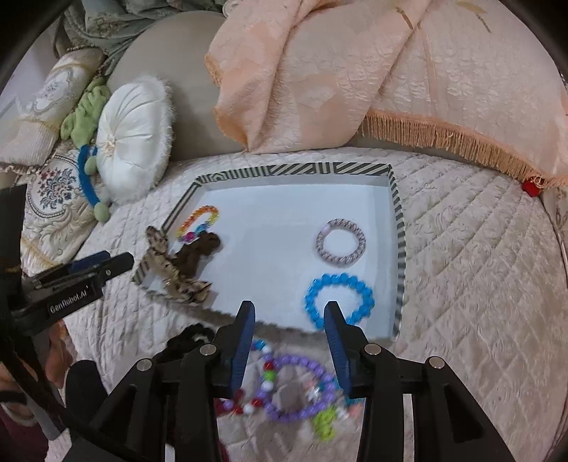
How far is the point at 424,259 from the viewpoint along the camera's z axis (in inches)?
8.10

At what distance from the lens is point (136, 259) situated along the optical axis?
345mm

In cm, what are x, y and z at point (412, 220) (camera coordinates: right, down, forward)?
(15.8, -3.9, 23.8)

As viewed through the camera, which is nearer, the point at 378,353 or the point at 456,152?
the point at 378,353

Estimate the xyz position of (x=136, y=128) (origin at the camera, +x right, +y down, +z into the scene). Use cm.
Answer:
(-36.8, -30.6, 38.5)

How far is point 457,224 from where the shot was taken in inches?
8.44

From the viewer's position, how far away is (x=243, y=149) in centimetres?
49.9

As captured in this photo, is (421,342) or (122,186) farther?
(122,186)

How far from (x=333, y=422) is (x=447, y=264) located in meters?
0.196

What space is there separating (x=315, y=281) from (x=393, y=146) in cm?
29.4

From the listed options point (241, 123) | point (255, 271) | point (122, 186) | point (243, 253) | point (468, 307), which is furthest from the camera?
point (122, 186)

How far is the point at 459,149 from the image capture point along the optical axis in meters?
0.260

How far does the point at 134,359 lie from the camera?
0.215 metres

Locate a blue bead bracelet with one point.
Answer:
[339,297]

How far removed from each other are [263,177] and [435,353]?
330 mm

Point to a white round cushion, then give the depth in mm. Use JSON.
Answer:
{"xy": [131, 142], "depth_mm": 399}

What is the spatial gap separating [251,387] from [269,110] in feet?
1.476

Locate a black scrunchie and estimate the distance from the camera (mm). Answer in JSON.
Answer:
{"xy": [188, 341], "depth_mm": 202}

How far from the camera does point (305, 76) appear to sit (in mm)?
290

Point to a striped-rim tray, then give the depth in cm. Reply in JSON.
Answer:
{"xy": [295, 169], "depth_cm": 30.9}

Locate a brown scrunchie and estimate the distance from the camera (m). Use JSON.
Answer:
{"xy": [199, 252], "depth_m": 0.271}

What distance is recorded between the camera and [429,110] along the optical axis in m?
0.235

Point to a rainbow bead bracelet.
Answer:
[199,222]
